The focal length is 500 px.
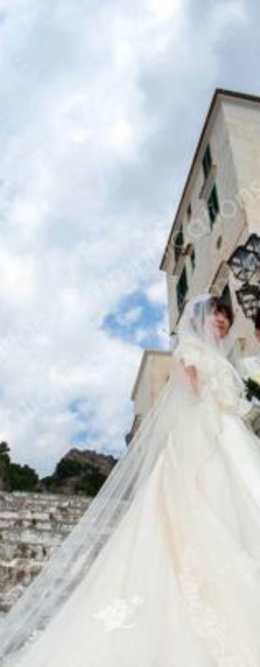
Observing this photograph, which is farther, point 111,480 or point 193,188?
point 193,188

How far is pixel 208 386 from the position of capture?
282 centimetres

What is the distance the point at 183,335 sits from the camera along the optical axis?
3310mm

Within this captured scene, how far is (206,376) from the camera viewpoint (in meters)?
2.87

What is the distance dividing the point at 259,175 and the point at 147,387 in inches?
401

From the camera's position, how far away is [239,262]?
8079 millimetres

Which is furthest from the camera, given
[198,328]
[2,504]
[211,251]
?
[211,251]

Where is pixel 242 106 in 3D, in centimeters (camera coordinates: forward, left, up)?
(1775, -413, 831)

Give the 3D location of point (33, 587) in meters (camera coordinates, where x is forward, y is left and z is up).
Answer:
(2.37, 0.44, -1.18)

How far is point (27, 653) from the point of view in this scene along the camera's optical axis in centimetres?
195

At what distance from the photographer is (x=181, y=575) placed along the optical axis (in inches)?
79.5

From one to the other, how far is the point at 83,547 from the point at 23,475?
119 ft

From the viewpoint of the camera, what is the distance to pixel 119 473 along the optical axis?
2.94 m

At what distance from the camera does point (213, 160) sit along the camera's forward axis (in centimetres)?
1817

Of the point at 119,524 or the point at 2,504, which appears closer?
the point at 119,524

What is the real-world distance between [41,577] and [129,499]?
0.62m

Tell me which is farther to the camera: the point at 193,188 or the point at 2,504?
the point at 193,188

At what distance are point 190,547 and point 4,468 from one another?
29.0 m

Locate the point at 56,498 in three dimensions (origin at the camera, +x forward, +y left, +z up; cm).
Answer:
(662, 95, -215)

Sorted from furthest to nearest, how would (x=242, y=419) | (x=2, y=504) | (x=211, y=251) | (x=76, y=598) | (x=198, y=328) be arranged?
(x=211, y=251)
(x=2, y=504)
(x=198, y=328)
(x=242, y=419)
(x=76, y=598)

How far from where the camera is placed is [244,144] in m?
16.6

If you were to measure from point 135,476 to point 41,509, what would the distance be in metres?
3.58

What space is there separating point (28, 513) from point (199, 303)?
10.6 feet
